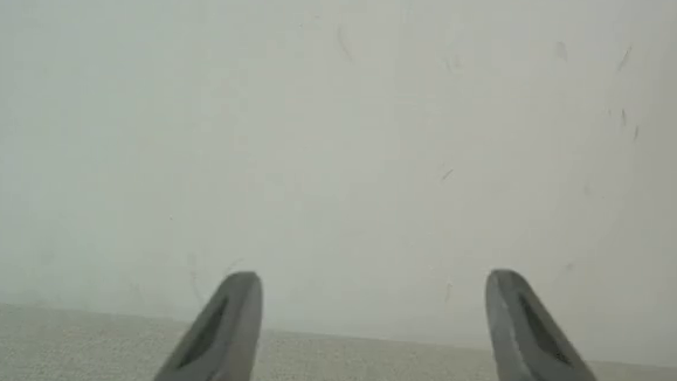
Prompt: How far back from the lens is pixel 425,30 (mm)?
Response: approx. 519 mm

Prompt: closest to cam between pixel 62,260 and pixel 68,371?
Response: pixel 68,371

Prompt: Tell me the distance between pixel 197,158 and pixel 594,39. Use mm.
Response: approx. 388 mm

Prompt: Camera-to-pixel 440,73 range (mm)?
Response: approx. 531 mm

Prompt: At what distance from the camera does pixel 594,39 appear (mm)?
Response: approx. 518 mm

